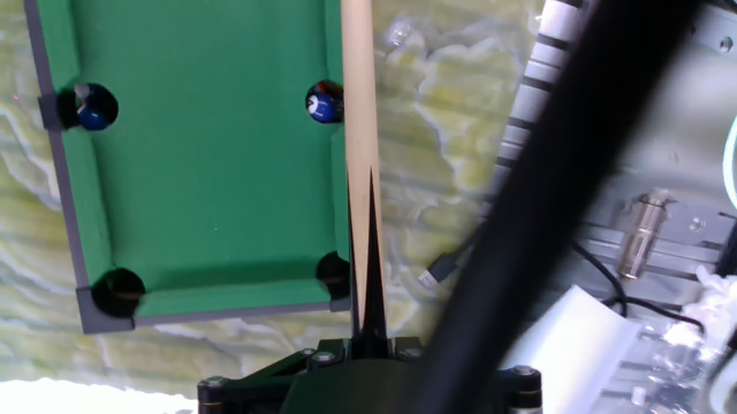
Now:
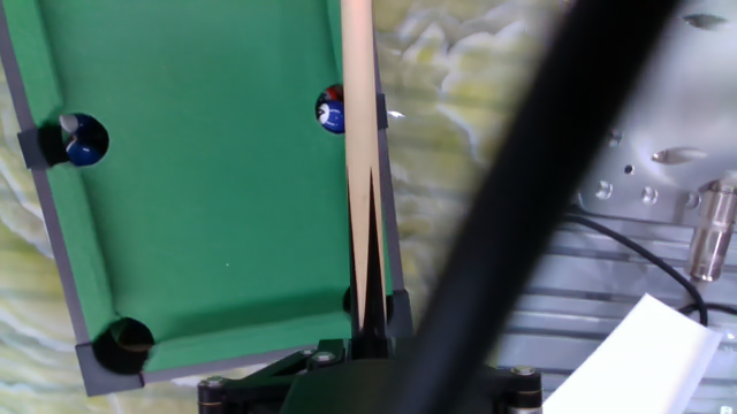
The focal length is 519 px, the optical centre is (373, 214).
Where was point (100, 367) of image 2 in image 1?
[97, 310]
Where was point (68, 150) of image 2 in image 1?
[79, 114]
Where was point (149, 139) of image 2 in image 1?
[155, 113]
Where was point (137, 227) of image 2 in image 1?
[138, 189]
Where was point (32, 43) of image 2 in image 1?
[58, 18]
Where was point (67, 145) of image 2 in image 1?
[78, 109]
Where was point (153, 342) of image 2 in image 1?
[144, 291]
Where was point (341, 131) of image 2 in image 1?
[326, 121]
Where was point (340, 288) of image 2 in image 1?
[315, 257]
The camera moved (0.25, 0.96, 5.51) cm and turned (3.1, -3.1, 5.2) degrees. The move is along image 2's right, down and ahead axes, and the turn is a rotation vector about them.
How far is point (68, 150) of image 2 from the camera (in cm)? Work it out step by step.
Match in image 1: (79, 114)
Lens distortion: small
Without the rotation = (79, 114) rotated by (-3.1, 3.1, -5.2) degrees = (111, 170)
Parallax in x = 111 - 68 = 43 px
Pixels from centre = 111 - 373 = -262 px
Depth = (focal length * move right - pixels from centre * move ahead) / parallax = (519 * 0.25 - (-262) * 5.51) / 43 = (129.75 - (-1443.62)) / 43 = 1573.37 / 43 = 36.6 cm
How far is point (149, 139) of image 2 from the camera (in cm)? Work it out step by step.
Match in image 1: (155, 113)
Lens distortion: small
Without the rotation = (155, 113) rotated by (-3.1, 3.1, -5.2) degrees = (182, 162)
Parallax in x = 182 - 149 = 33 px
Pixels from centre = 182 - 373 = -191 px
Depth = (focal length * move right - pixels from centre * move ahead) / parallax = (519 * 0.25 - (-191) * 5.51) / 33 = (129.75 - (-1052.41)) / 33 = 1182.16 / 33 = 35.8 cm
